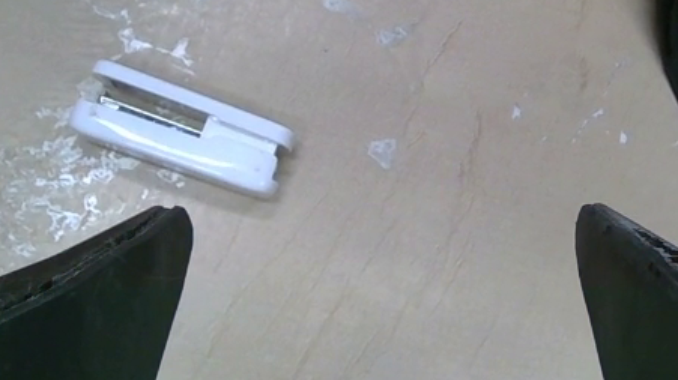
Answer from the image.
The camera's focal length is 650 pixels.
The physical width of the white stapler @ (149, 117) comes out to 0.039 metres.
